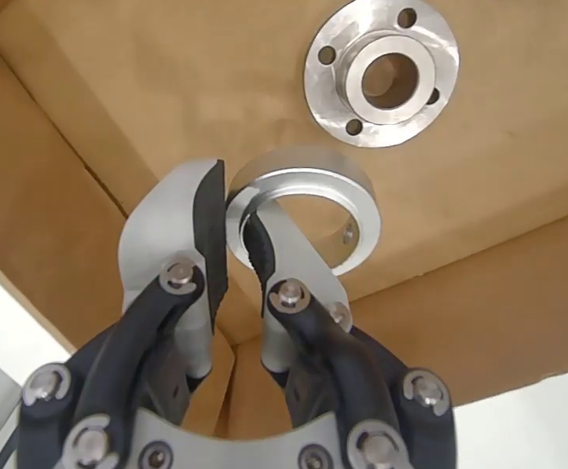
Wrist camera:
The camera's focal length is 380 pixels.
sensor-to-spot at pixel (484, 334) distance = 160 mm
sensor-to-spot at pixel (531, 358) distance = 146 mm
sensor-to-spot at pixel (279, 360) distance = 94 mm
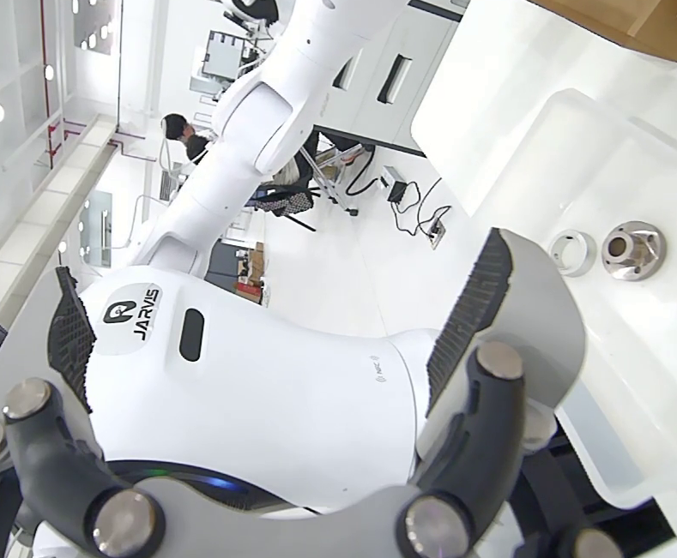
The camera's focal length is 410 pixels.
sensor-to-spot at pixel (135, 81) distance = 5110 mm
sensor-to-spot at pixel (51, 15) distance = 4231 mm
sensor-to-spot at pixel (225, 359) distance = 425 mm
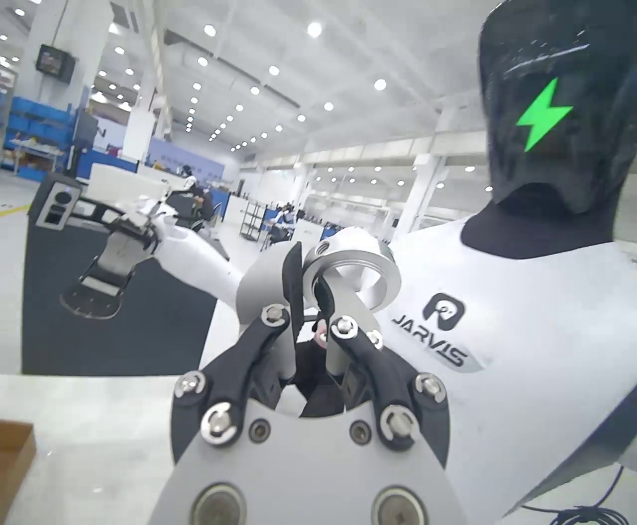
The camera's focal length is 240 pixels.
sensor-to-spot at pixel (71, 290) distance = 263 mm
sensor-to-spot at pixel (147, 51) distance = 5205 mm
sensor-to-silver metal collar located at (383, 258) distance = 113 mm
